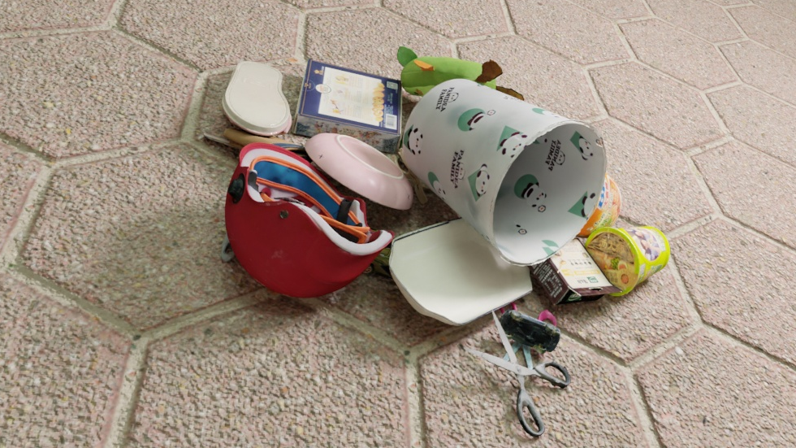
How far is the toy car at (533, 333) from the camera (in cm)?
106.2
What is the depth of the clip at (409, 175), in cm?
125.4
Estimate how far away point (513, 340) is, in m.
1.001
